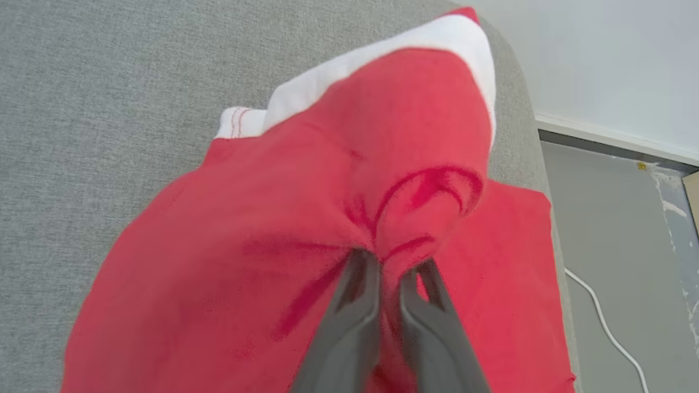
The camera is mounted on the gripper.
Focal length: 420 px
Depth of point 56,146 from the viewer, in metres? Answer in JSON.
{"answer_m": 0.223}

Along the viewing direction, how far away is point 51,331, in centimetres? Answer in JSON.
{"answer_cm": 19.2}

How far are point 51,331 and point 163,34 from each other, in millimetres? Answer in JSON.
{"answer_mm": 176}

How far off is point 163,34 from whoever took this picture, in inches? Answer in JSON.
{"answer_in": 10.6}

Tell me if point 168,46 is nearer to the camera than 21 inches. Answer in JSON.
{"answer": true}

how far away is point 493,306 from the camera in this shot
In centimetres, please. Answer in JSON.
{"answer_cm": 24.4}

